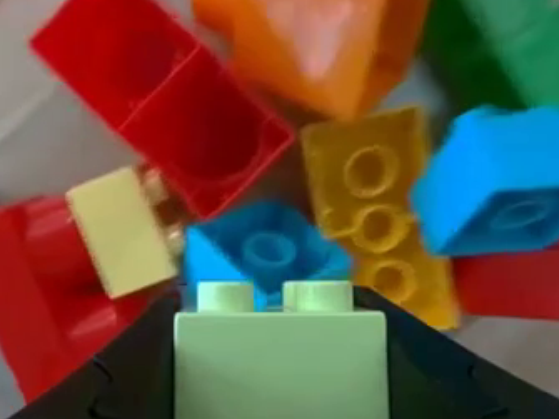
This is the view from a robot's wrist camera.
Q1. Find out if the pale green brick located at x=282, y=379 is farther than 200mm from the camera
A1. no

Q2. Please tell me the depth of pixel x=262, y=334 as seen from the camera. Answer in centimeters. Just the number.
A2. 8.0

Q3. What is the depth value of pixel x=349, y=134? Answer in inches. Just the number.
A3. 6.0

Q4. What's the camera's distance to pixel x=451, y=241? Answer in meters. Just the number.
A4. 0.135

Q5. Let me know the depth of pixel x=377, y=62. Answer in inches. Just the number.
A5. 4.9

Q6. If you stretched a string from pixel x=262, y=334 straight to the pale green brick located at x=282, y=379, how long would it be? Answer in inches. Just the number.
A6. 0.3

